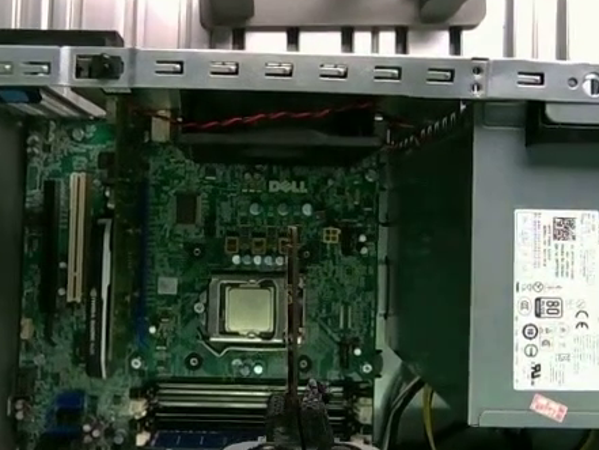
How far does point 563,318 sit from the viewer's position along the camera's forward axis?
0.241 meters

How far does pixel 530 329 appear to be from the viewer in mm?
240

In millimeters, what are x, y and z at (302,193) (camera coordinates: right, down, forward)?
(2, -22, 374)

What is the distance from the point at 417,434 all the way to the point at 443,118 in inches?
9.25

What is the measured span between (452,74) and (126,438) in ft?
1.011

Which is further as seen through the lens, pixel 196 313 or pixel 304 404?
pixel 196 313

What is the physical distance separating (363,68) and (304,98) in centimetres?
2.6

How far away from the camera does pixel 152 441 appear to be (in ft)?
1.141

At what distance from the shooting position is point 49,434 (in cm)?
35.5

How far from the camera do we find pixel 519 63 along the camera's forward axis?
224 millimetres

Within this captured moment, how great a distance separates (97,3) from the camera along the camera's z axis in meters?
0.373

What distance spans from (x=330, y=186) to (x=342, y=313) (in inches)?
3.45

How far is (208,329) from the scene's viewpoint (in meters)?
0.364

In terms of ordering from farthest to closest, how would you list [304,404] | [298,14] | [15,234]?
1. [298,14]
2. [15,234]
3. [304,404]

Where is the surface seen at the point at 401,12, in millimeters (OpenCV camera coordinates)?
(73, -152, 386)

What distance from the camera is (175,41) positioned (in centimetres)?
37.8

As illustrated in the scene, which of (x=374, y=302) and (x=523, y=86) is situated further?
(x=374, y=302)

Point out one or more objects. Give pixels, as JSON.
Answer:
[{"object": "stick", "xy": [294, 306]}]
